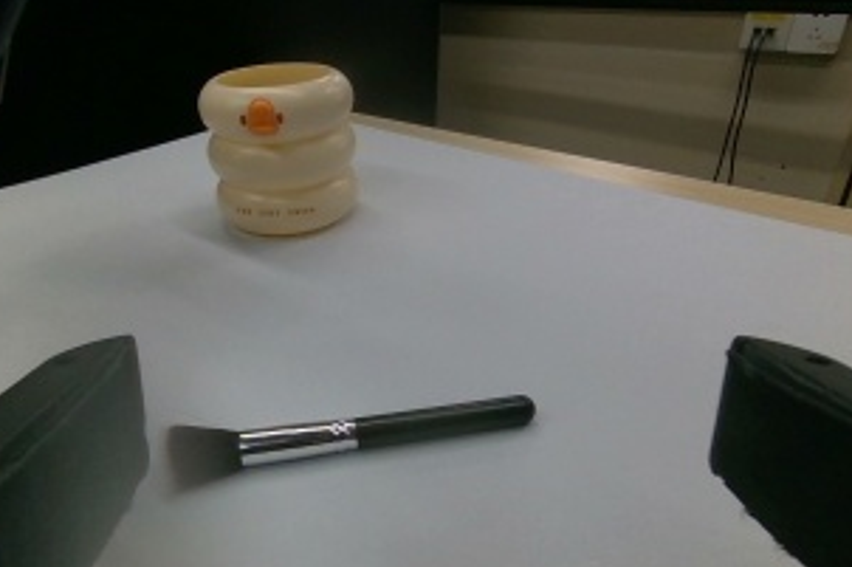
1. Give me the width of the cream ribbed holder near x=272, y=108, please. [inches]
I'd say 3.7 inches.
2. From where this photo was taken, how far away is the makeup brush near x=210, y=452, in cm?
24.0 centimetres.
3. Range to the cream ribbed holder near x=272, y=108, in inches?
Approximately 14.3 inches.
